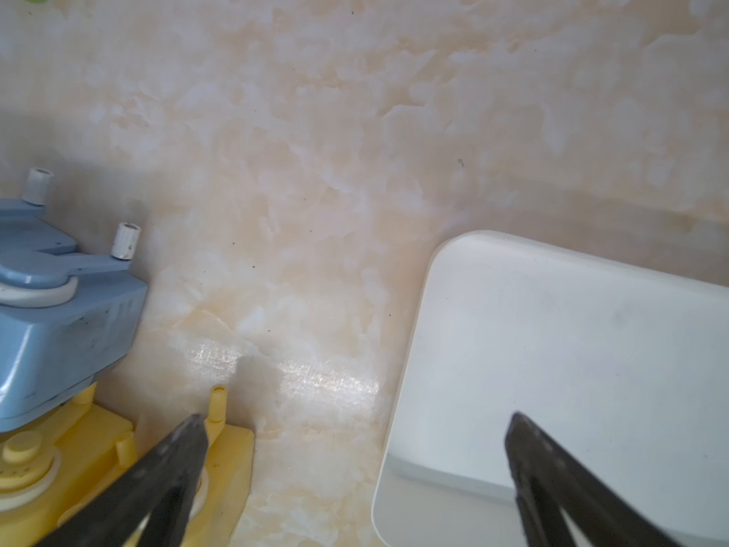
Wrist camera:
[request] What's nearer the fingertips, the white rectangular plastic tray near (592, 359) or the light blue plastic pencil sharpeners near (37, 346)? Reply in plain English.
[reply] I'd say the light blue plastic pencil sharpeners.
